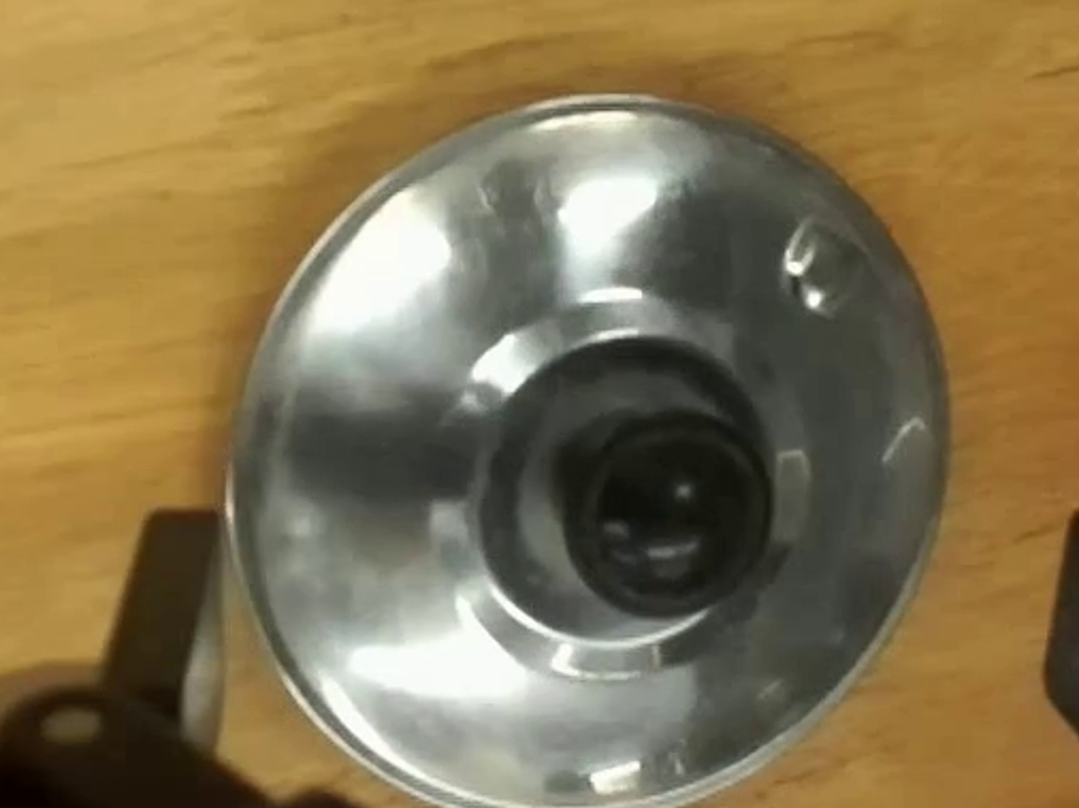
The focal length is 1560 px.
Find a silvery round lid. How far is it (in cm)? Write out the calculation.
Pixel: (587, 433)
Endpoints: (251, 368), (925, 556)
Apparent size = sqrt((925 - 251)^2 + (556 - 368)^2) = 700 px
True size: about 9.4 cm
Distance from the camera = focal length * true size / apparent size = 1560 * 9.4 / 700 = 20.9 cm
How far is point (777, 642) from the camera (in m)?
0.207
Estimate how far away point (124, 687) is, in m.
0.121
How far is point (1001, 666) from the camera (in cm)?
22.8
